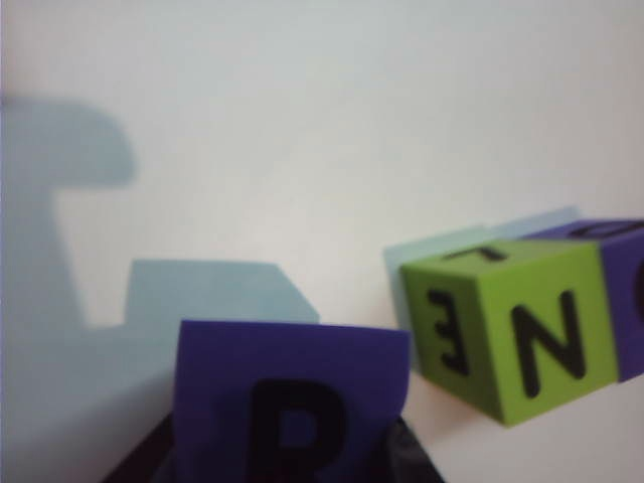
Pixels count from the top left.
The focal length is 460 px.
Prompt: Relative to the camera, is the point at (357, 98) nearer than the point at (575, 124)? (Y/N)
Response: Y

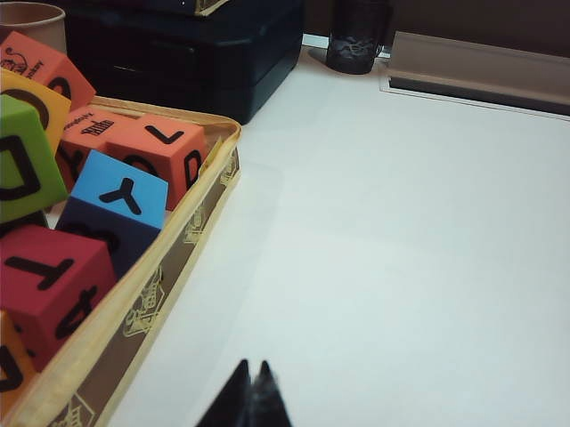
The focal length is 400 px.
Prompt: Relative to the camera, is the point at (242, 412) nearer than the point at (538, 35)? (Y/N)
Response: Y

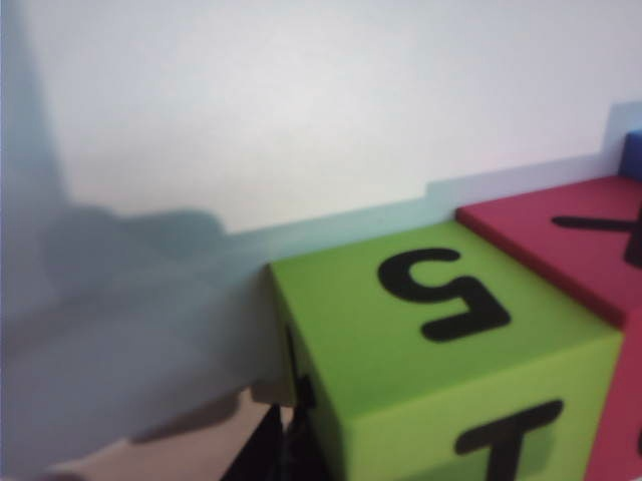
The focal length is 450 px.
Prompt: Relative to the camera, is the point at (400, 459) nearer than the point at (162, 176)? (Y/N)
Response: Y

